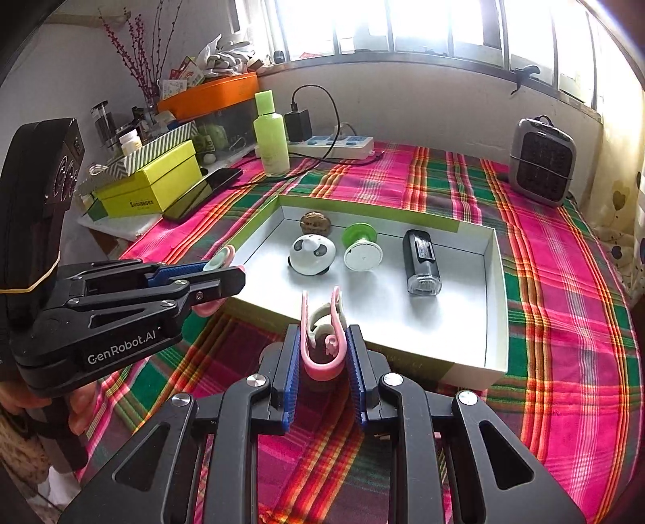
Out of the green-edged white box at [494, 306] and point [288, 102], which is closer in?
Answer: green-edged white box at [494, 306]
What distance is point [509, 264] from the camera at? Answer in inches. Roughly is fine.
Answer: 8
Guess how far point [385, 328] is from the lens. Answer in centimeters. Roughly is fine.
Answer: 18
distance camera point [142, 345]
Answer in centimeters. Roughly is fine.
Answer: 8
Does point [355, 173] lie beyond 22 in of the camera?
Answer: No.
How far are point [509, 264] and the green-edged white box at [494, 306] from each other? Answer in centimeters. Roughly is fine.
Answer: 8
